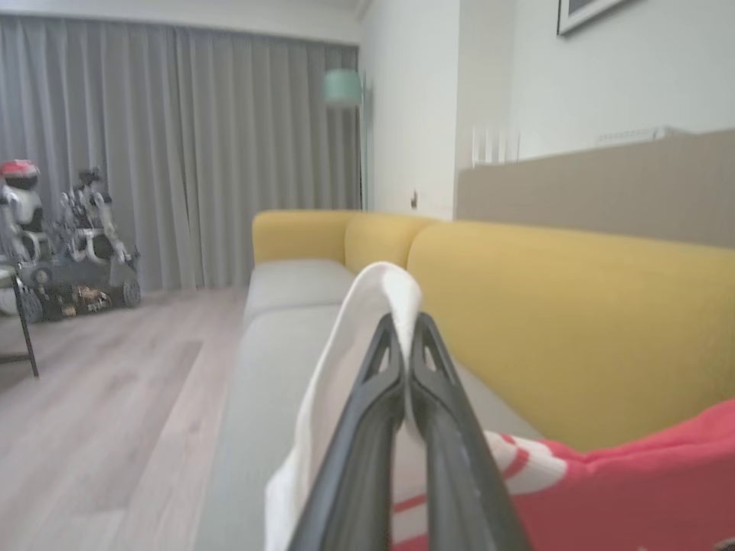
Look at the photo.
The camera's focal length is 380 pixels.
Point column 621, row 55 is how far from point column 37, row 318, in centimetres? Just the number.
335.6
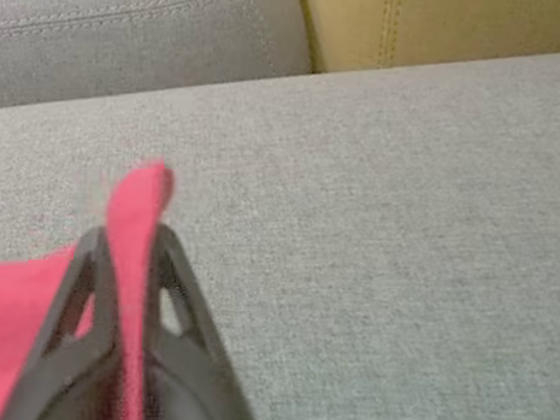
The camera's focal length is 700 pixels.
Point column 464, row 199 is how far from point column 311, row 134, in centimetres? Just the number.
6.4
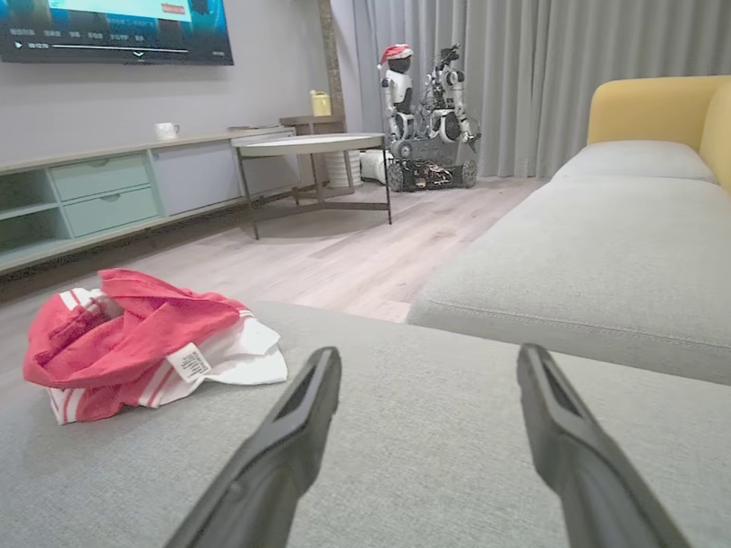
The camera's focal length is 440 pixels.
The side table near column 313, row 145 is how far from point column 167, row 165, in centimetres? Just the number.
75.2
